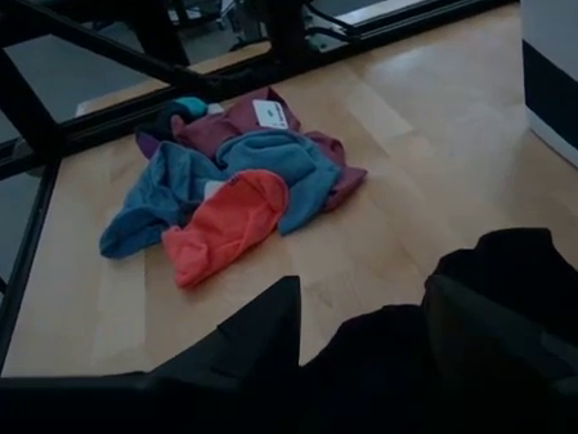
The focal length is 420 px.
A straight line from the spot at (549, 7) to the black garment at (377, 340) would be 25.8cm long.
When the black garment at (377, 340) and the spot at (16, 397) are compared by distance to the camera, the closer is the spot at (16, 397).
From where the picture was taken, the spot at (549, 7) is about 27.5cm away.
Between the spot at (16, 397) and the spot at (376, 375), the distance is 23.7cm.
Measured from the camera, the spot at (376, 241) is 34.9cm away.
